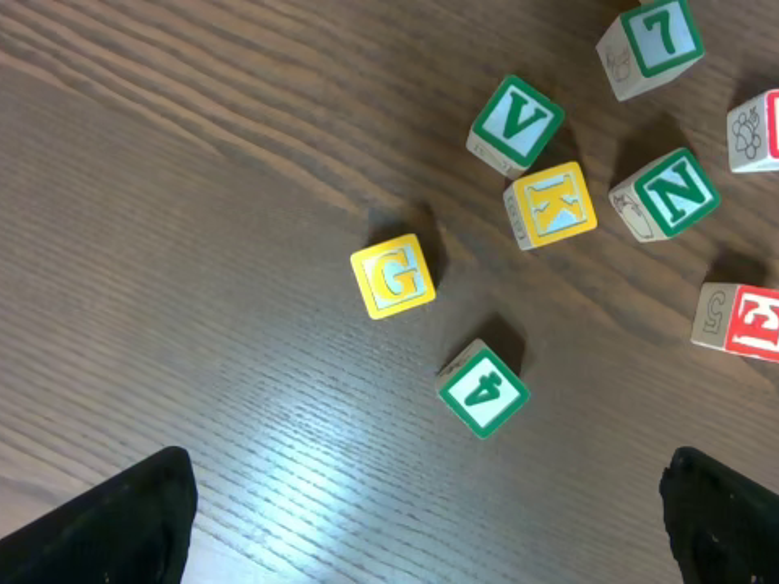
To grasp the yellow cube at [390, 266], the gripper must open about 2.9 centimeters.
